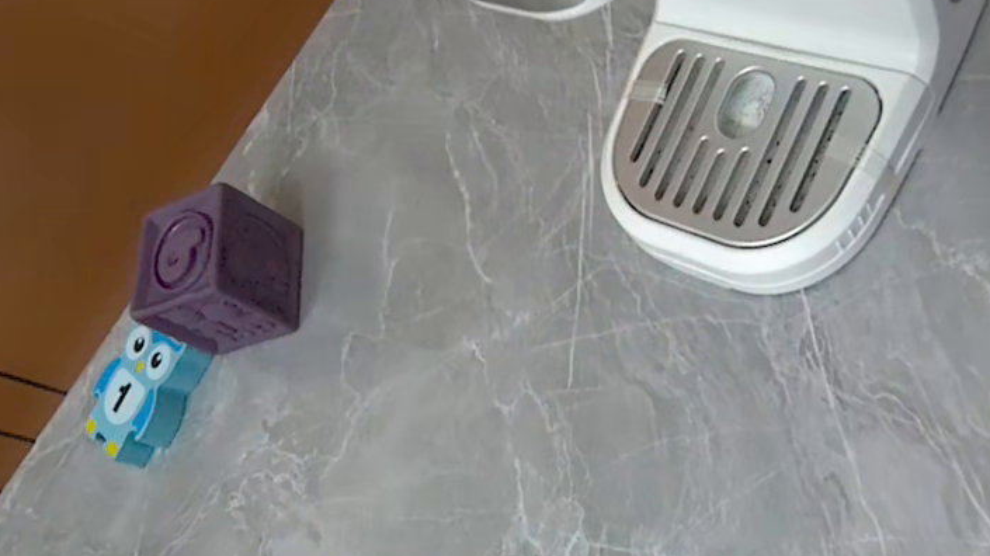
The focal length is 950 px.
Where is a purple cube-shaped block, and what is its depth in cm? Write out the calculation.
Pixel: (222, 252)
Opposite edges: (208, 351), (233, 189)
Size in the image = √((233 - 208)² + (351 - 189)²) = 164 px
True size ≈ 7.8 cm
Distance from the camera = focal length · true size / size in the image = 950 · 7.8 / 164 = 45.2 cm
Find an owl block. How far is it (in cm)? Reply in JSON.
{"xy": [138, 405], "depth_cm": 48.7}
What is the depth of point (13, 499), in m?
0.542
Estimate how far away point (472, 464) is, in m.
0.402
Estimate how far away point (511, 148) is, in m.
0.444
